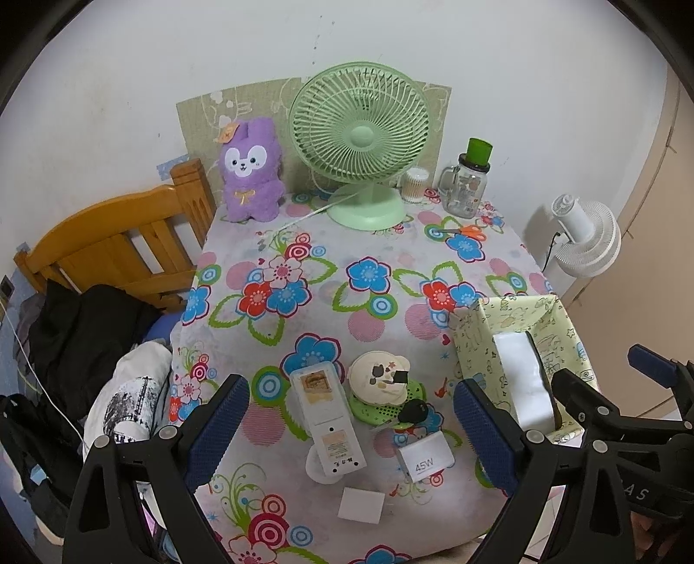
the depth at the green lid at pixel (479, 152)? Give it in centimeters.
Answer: 44.1
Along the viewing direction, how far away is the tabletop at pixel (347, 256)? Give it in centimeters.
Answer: 48.2
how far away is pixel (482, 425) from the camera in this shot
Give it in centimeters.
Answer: 8.4
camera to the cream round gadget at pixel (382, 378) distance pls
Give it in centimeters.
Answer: 33.0
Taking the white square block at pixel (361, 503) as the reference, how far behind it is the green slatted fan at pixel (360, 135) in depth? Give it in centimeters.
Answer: 9.3
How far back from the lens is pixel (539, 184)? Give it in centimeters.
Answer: 66.4
